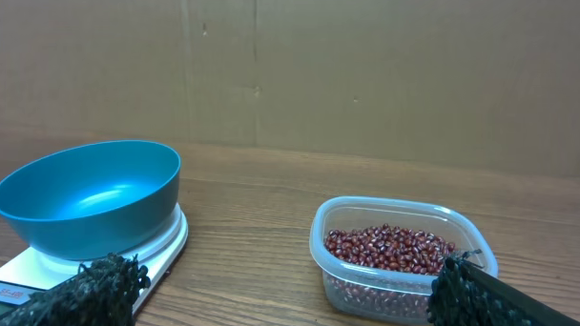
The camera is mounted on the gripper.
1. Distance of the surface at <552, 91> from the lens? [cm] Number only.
51.1
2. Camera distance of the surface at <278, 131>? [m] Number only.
0.623
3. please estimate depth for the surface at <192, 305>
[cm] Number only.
29.6
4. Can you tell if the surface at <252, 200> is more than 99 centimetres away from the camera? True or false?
False
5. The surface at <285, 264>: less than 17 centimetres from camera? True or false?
False
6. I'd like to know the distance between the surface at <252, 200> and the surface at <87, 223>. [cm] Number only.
23.7
